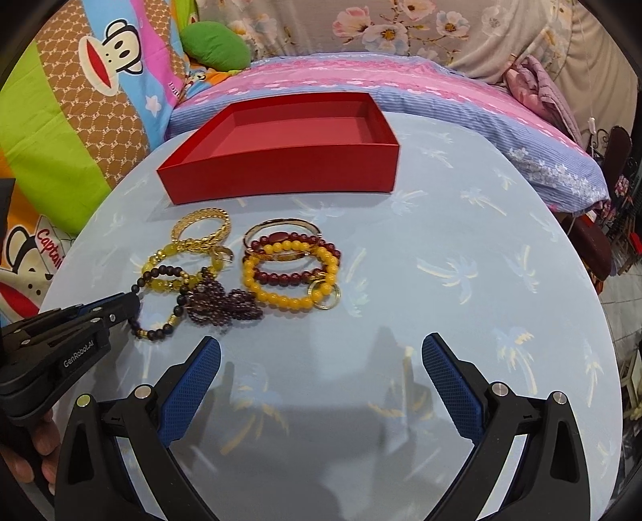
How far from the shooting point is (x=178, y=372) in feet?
0.251

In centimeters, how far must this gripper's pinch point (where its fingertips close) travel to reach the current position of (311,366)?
2.1

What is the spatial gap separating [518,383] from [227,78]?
105.3 centimetres

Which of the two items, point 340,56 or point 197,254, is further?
point 340,56

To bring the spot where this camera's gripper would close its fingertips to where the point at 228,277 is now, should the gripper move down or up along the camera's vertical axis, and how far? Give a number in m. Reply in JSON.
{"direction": "up", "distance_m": 0.030}

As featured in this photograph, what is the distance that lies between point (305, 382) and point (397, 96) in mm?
518

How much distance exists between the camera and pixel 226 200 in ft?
0.772

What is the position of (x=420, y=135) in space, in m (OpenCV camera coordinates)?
(0.150, -0.205, 0.318)

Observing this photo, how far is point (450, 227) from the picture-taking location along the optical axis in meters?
0.196

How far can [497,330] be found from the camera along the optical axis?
0.137 m

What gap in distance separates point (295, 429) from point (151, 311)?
140 millimetres

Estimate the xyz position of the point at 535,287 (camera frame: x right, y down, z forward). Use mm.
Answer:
(179, 15, 152)

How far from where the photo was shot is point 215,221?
0.218m

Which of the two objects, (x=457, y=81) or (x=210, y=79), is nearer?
(x=210, y=79)

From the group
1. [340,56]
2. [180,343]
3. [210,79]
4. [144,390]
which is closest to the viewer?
[144,390]

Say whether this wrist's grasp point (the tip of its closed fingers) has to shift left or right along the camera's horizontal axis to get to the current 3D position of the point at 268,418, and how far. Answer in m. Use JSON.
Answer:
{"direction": "left", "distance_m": 0.031}

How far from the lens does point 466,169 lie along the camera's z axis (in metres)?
0.257

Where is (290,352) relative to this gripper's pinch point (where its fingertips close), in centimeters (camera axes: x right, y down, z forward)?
(-2.0, 1.3, 1.2)

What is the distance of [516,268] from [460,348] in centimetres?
9.9

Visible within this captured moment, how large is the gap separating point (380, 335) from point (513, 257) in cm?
14.6

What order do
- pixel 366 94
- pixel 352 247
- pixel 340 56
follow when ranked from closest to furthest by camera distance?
pixel 352 247 < pixel 366 94 < pixel 340 56

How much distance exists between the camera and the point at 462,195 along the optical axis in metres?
0.224

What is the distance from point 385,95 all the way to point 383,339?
0.477 m

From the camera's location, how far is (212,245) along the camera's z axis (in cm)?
19.1

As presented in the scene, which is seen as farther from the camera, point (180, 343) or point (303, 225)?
point (303, 225)

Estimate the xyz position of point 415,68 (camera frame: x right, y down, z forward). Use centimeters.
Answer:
(36.8, -79.7, 68.9)

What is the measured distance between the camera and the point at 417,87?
459 mm
